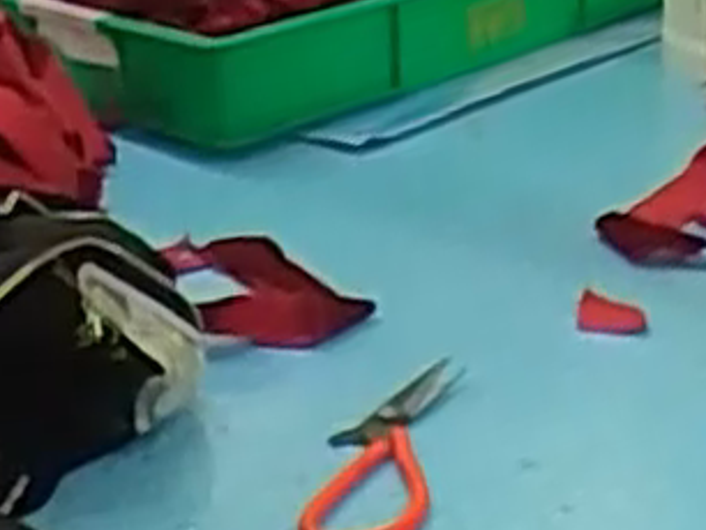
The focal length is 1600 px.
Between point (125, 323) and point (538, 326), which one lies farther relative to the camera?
point (538, 326)

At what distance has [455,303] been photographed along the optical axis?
80.6 centimetres

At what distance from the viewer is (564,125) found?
1.066 meters

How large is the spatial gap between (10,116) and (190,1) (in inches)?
12.19

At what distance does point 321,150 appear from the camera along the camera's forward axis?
1.046 meters

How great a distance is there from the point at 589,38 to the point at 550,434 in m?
0.553

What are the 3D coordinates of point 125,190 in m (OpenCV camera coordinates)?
(-0.147, -0.048, 1.029)

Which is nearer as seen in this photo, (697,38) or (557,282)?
(557,282)

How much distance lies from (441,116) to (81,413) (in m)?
0.482

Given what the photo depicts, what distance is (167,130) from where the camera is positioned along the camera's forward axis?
3.664 feet

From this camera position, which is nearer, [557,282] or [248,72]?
[557,282]

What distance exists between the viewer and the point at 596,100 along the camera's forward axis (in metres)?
1.099

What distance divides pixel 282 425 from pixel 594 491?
14.3 cm

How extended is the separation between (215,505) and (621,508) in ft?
0.546

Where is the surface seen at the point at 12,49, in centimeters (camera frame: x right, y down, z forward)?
(-19.9, -12.6, 92.9)

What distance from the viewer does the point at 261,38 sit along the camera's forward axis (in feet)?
3.421

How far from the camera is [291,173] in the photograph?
101.2cm

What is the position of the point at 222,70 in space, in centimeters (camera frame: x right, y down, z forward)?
(-8.7, -12.9, 105.9)

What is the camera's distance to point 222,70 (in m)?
1.059

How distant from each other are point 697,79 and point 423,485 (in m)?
0.531

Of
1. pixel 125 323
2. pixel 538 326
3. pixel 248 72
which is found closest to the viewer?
pixel 125 323

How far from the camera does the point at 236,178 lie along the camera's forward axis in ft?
3.404

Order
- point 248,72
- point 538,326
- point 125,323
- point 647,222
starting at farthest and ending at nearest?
1. point 248,72
2. point 647,222
3. point 538,326
4. point 125,323
